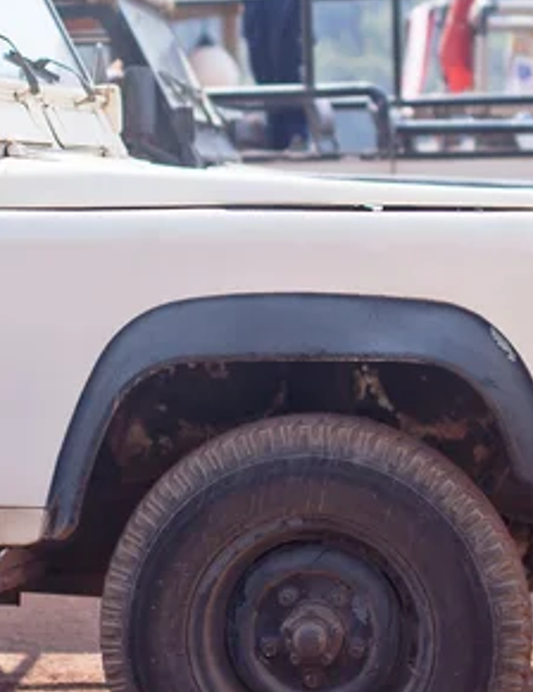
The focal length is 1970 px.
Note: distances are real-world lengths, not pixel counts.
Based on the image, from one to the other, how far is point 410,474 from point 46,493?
780 mm

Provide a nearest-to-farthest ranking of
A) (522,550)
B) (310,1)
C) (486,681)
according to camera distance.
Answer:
(486,681) → (522,550) → (310,1)

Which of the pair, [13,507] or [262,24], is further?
[262,24]

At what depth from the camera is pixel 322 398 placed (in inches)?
175

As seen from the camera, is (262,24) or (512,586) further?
(262,24)

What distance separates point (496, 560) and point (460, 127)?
576 cm

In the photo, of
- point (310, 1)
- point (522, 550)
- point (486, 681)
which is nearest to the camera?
point (486, 681)

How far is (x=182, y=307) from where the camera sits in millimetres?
4128

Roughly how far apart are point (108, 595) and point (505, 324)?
1015mm

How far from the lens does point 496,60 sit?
31864mm

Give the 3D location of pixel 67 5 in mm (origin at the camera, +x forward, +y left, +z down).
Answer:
(8257, 839, -1437)

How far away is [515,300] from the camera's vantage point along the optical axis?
4.10 meters

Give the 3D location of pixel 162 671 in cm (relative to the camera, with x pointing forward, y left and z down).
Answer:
(414, 22, 68)

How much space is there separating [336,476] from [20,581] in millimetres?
836

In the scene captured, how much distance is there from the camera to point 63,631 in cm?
636

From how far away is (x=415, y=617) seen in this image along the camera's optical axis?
4149 millimetres

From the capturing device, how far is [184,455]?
14.6 ft

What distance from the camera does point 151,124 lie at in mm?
6948

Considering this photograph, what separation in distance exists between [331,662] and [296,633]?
104 millimetres

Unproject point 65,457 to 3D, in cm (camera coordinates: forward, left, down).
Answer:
(419, 43, 24)

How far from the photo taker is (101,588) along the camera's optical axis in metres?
4.75

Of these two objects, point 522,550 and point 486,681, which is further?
point 522,550

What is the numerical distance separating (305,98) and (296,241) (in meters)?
5.85
